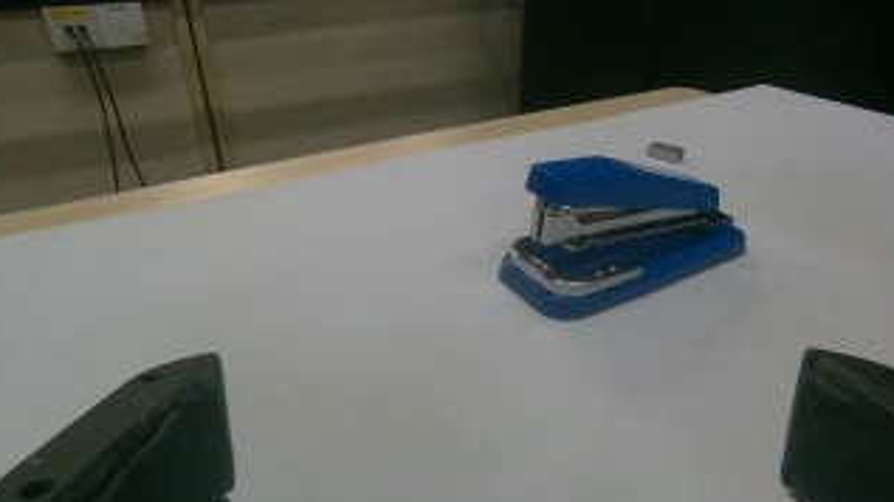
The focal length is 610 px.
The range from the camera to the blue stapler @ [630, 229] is 296mm.
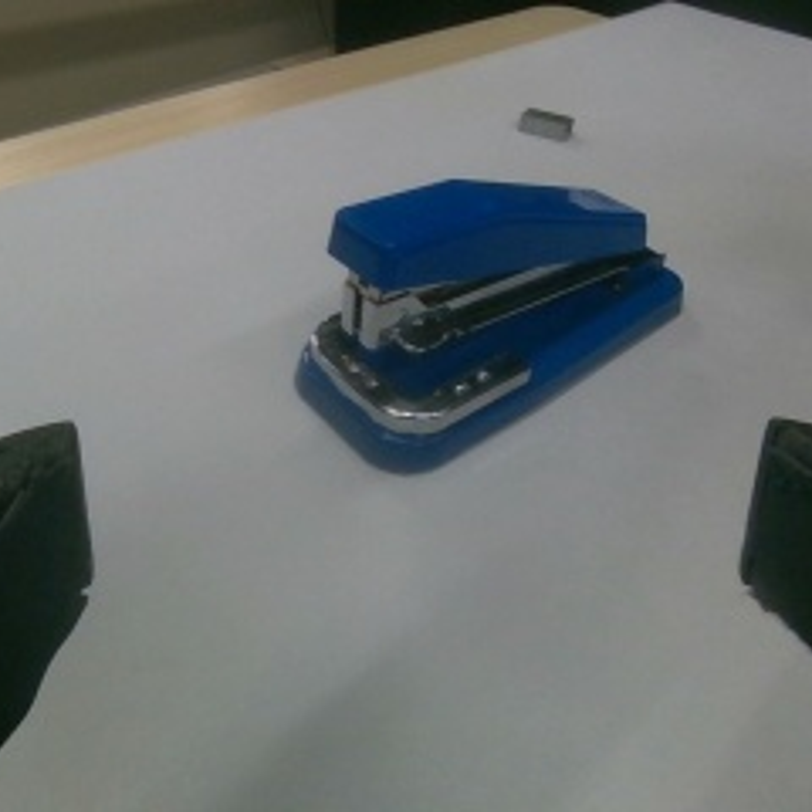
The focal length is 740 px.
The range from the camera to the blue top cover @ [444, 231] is 180mm.
